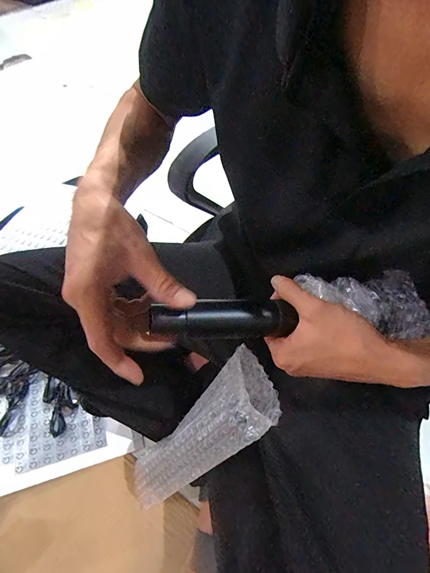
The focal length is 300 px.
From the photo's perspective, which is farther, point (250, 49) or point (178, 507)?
point (178, 507)

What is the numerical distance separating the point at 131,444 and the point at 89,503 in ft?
0.314

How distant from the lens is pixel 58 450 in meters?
0.481

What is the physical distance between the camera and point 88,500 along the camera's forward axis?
1.508ft

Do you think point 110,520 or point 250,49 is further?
point 110,520

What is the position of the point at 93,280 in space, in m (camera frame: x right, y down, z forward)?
(-0.084, -0.004, 0.208)

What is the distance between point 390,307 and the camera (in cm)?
28.8

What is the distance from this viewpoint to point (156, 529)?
0.441 metres

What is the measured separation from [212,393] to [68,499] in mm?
306

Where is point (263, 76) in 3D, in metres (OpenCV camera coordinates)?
(0.052, -0.224, 0.320)

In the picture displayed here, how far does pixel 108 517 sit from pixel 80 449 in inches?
4.20

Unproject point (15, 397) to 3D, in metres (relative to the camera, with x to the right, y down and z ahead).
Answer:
(-0.342, 0.190, 0.515)

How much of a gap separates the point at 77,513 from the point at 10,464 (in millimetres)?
129

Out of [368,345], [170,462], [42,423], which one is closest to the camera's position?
[368,345]

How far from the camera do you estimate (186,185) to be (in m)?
0.509

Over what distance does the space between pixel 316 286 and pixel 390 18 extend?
18.5 centimetres

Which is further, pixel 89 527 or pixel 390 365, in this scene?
pixel 89 527

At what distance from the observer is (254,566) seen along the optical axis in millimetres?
304

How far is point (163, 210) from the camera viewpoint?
771mm

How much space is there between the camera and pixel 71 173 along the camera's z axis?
2.011 m

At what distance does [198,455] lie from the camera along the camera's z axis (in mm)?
348

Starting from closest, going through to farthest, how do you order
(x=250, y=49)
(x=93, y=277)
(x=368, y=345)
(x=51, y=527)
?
(x=93, y=277) → (x=368, y=345) → (x=250, y=49) → (x=51, y=527)

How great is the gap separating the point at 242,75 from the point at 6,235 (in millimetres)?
567
